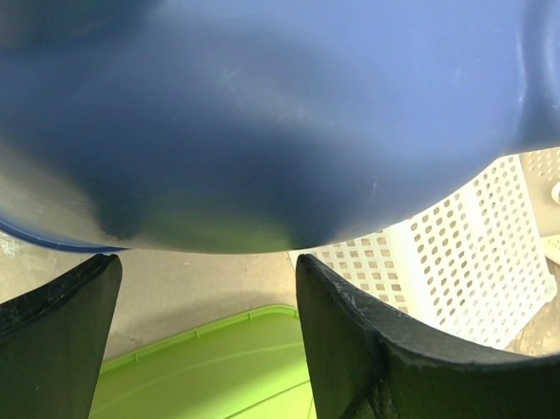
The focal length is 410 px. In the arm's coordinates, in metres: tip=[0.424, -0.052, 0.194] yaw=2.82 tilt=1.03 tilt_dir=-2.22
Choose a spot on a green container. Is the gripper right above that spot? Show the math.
Green container: pixel (225, 371)
Spot straight below the gripper: (102, 248)
Gap right in the image ≈ 0.077 m
Gap up in the image ≈ -0.084 m
Image right, in the arm's axes = (cos(yaw), sin(yaw)) = (cos(2.82), sin(2.82)) = (-0.949, 0.316)
Image up, in the arm's axes = (-sin(yaw), cos(yaw)) = (-0.316, -0.949)
Move = gap right × image right + gap up × image up = 0.077 × (-0.949, 0.316) + (-0.084) × (-0.316, -0.949) = (-0.047, 0.104) m
New position = tip + move = (0.424, -0.052) + (-0.047, 0.104) = (0.377, 0.052) m
Length of the move = √((-0.047)² + 0.104²) = 0.114 m
Lined up (within 0.02 m)? 0.114 ≥ 0.02, so no
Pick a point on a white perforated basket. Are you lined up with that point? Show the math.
White perforated basket: pixel (452, 264)
Spot straight below the gripper: (102, 248)
Gap right in the image ≈ 0.267 m
Gap up in the image ≈ -0.012 m
Image right, in the arm's axes = (cos(yaw), sin(yaw)) = (cos(2.82), sin(2.82)) = (-0.949, 0.316)
Image up, in the arm's axes = (-sin(yaw), cos(yaw)) = (-0.316, -0.949)
Move = gap right × image right + gap up × image up = 0.267 × (-0.949, 0.316) + (-0.012) × (-0.316, -0.949) = (-0.250, 0.096) m
New position = tip + move = (0.424, -0.052) + (-0.250, 0.096) = (0.174, 0.044) m
Length of the move = √((-0.250)² + 0.096²) = 0.268 m
Lined up (within 0.02 m)? 0.268 ≥ 0.02, so no
